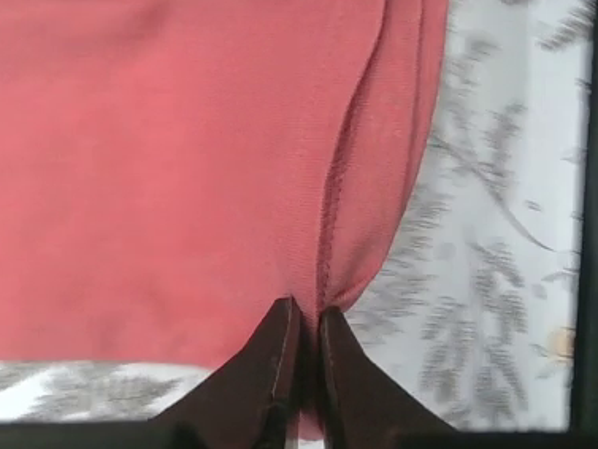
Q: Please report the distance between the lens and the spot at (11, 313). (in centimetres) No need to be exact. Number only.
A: 22
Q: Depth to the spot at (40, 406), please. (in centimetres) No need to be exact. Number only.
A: 22
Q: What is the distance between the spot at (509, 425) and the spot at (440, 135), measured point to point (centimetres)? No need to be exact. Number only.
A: 11
